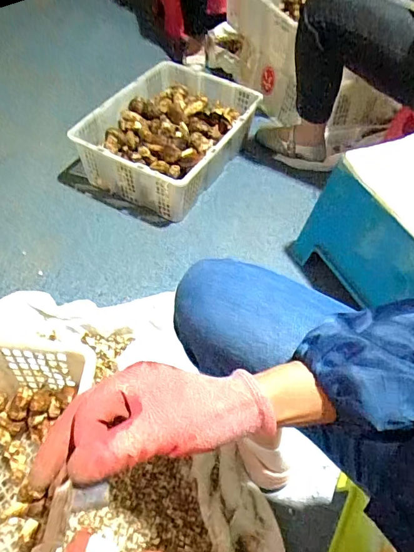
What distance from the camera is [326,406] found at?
12.68 inches

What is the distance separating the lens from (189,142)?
1.133 m

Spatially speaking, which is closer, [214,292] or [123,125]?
[214,292]

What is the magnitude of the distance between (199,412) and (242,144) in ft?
3.579

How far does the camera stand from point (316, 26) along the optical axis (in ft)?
2.820

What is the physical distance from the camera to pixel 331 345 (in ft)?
1.059

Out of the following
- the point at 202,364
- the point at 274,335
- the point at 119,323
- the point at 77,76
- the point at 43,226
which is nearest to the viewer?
the point at 274,335

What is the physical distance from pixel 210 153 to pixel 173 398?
33.41 inches

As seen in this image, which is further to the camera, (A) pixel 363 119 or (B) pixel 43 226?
(A) pixel 363 119

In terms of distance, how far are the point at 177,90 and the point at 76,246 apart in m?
0.562

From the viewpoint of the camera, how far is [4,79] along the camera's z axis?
1.362m

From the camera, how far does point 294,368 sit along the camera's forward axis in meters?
0.328

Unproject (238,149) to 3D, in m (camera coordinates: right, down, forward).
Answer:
(0.092, -0.368, 1.248)

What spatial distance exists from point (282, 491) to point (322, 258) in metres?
0.492

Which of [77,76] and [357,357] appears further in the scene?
[77,76]

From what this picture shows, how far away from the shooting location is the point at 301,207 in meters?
1.181

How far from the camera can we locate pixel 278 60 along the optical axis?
1.357 metres

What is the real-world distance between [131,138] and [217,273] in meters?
0.848

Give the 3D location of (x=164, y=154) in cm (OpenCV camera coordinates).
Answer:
(-10.9, -30.8, 108.7)

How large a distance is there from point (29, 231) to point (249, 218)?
56.3 centimetres

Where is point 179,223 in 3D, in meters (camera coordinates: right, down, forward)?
(-0.071, -0.135, 1.095)

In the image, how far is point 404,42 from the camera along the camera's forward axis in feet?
3.010

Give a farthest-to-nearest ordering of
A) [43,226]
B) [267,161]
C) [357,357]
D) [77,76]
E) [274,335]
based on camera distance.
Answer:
1. [77,76]
2. [267,161]
3. [43,226]
4. [274,335]
5. [357,357]
